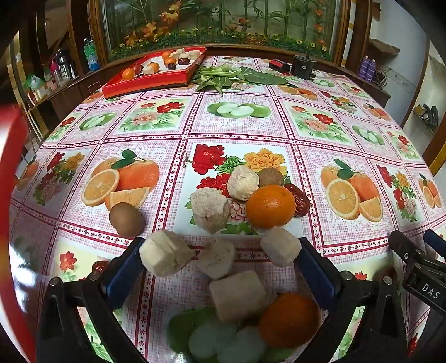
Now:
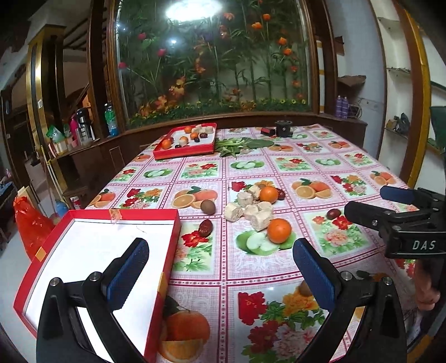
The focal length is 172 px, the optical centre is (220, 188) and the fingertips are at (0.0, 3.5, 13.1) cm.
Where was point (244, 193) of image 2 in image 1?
[212, 192]
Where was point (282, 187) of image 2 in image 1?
[303, 175]
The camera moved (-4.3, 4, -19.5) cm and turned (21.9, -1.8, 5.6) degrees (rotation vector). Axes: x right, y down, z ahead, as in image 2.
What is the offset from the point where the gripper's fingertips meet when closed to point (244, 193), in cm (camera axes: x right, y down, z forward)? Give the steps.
In image 1: (212, 192)
Lens distortion: small
Without the rotation = (212, 192) rotated by (-21.9, 1.8, -5.6) degrees = (221, 262)
Shift in y = 262 − 193 = 69 px
Pixels from centre = 262 − 188 = 74 px
Depth = (focal length × move down − pixels from centre × move ahead) ÷ shift = (172 × 4 − 74 × (-19.5)) ÷ 69 = (688 − (-1443)) ÷ 69 = 2131 ÷ 69 = 30.9 cm
Right of the camera ≈ 4.3 cm
Down from the camera ≈ 0.7 cm
Offset = (right, down, depth) − fingertips = (4.3, 0.7, 30.9) − (0.0, 3.5, 13.1) = (4.3, -2.8, 17.8) cm
If I closed now, would that point be between the fingertips? no
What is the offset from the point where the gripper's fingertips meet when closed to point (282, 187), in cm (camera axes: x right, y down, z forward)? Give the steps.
In image 1: (303, 175)
Lens distortion: small
Without the rotation = (303, 175) rotated by (-21.9, 1.8, -5.6) degrees = (315, 234)
Shift in y = 234 − 187 = 47 px
Pixels from centre = 234 − 188 = 46 px
Depth = (focal length × move down − pixels from centre × move ahead) ÷ shift = (172 × 4 − 46 × (-19.5)) ÷ 47 = (688 − (-897)) ÷ 47 = 1585 ÷ 47 = 33.7 cm
Right of the camera ≈ 12.6 cm
Down from the camera ≈ -0.4 cm
Offset = (right, down, depth) − fingertips = (12.6, -0.4, 33.7) − (0.0, 3.5, 13.1) = (12.6, -3.9, 20.6) cm
If I closed now, would that point be between the fingertips? no
